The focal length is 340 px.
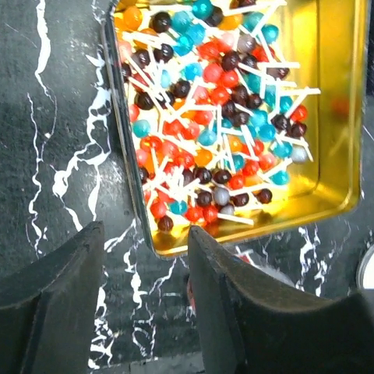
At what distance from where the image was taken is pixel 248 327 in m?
0.07

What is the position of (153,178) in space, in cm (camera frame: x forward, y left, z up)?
(25.6, 2.6, 0.7)

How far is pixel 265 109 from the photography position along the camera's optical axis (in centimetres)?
27.7

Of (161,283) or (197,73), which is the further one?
(161,283)

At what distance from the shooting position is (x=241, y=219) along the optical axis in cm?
28.0

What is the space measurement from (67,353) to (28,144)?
0.624 ft

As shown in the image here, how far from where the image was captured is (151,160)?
0.26 m

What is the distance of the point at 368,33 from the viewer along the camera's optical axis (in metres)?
0.26

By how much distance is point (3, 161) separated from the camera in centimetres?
23.5

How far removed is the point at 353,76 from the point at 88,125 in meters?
0.19

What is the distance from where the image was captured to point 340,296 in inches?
14.90

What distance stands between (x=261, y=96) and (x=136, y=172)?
0.367ft

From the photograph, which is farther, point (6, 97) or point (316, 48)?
point (316, 48)

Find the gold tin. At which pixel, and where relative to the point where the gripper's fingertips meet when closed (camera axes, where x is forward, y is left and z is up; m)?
(340,117), offset (0.123, -0.135, 0.072)

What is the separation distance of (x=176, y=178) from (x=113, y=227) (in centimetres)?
6.8

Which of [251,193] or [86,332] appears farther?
[251,193]

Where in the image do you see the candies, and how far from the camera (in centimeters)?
(207,117), 25.7 centimeters

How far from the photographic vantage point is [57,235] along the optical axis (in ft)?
0.86

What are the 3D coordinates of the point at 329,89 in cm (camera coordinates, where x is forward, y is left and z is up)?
(27.4, -11.0, 7.6)
